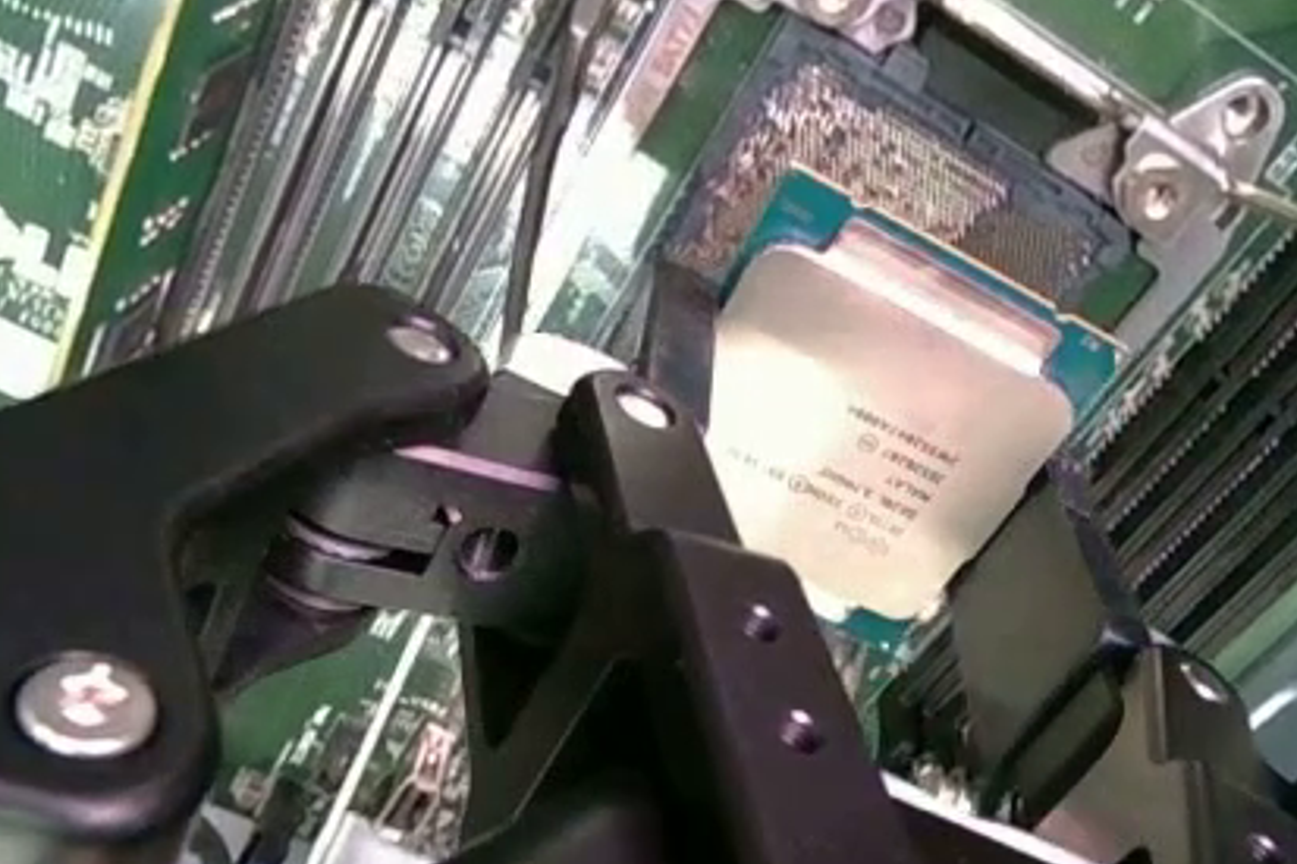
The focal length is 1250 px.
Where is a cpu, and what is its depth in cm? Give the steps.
Position in the image: (921, 369)
Edge pixels: (723, 312), (1013, 506)
Size in the image = √((1013 − 723)² + (506 − 312)²) = 349 px
Real size ≈ 4.2 cm
Depth = focal length × real size / size in the image = 1250 × 4.2 / 349 = 15.0 cm
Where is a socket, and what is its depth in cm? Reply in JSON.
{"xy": [858, 146], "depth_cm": 15.1}
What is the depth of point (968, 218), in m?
0.156
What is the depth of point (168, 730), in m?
0.062
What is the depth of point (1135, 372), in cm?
17.0
